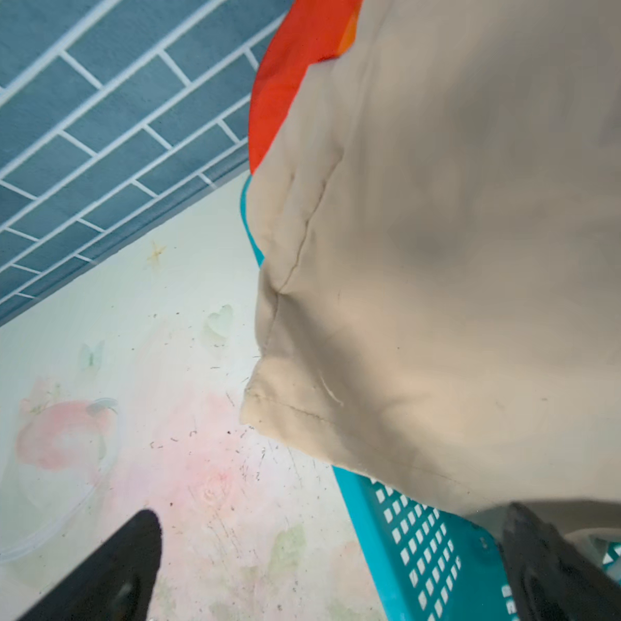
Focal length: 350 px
**Question:** Which side, right or left, should the arm veer to deliberately nudge the teal perforated basket located at (432, 557)?
**Answer:** Right.

**Question:** Would the beige fabric located at (532, 190) be left of centre in a horizontally flipped copy of this image?
**Answer:** Yes.

**Question:** From the camera's own point of view, is the teal perforated basket located at (432, 557) toward its right or left?
**Answer:** Right.

